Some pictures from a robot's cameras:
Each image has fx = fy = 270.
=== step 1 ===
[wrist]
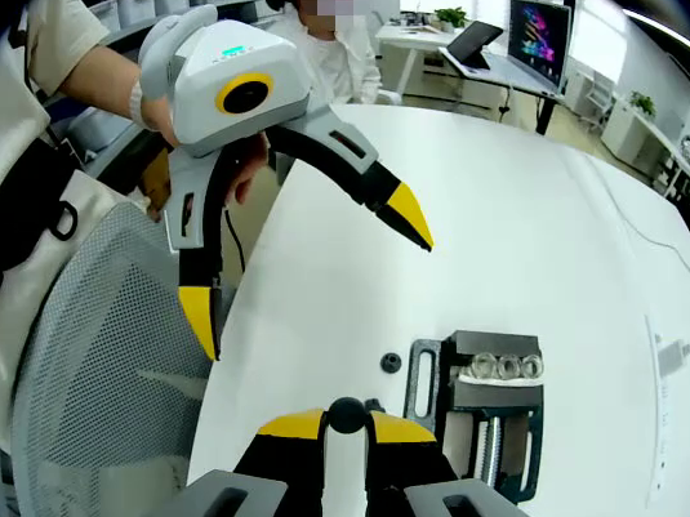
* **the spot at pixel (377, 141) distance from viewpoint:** 43.3 cm
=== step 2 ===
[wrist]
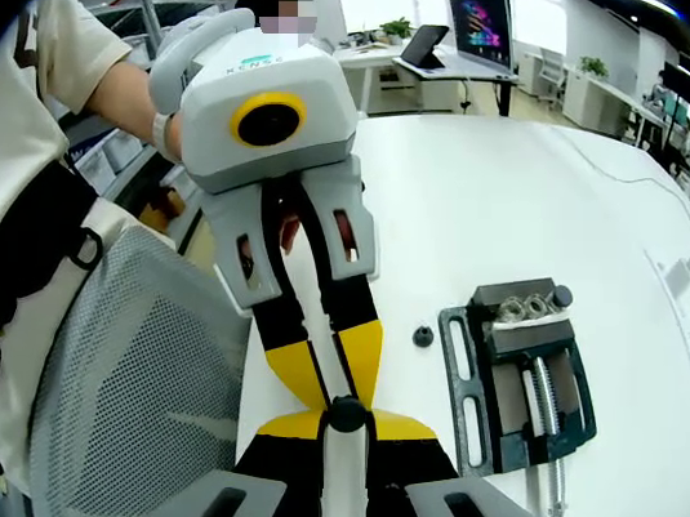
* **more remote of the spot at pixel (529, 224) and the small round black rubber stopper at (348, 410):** the spot at pixel (529, 224)
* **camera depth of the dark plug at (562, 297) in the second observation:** 15.9 cm
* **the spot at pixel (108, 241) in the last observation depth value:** 16.9 cm
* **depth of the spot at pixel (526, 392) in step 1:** 15.6 cm
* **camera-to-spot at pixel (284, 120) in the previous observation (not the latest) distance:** 14.7 cm
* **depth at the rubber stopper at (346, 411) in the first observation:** 11.1 cm
